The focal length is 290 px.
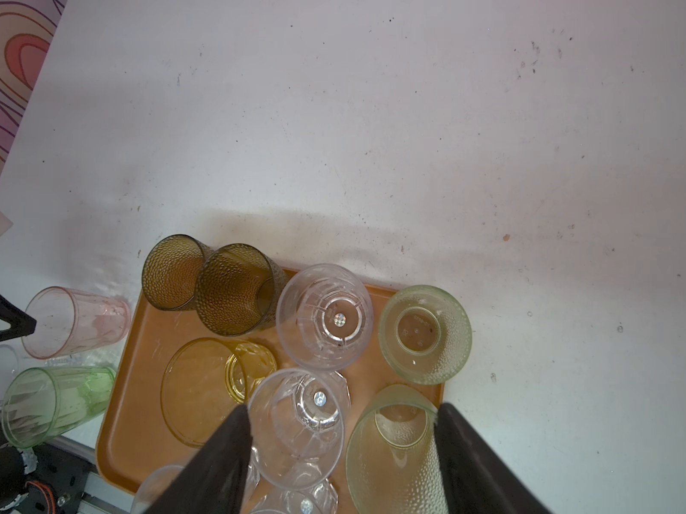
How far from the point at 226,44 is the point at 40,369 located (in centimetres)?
46.5

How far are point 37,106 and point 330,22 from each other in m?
0.53

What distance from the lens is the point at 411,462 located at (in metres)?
0.26

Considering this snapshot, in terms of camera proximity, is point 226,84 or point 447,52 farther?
point 226,84

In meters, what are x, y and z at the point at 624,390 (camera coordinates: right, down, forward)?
(0.258, 0.115, 0.269)

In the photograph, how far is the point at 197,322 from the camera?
356 mm

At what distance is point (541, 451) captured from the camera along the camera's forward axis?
27.1 cm

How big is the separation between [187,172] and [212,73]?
153 mm

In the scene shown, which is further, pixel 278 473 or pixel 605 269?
pixel 605 269

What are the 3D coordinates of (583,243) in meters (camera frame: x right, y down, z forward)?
(0.245, -0.013, 0.298)

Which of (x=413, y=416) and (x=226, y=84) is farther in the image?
(x=226, y=84)

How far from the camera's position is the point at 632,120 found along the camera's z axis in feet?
1.02

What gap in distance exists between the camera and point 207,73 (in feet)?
1.43

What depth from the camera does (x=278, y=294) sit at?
0.832 ft

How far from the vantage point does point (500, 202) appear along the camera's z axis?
32.1 cm

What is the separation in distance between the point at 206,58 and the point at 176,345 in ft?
1.32

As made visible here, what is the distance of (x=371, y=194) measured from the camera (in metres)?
0.35
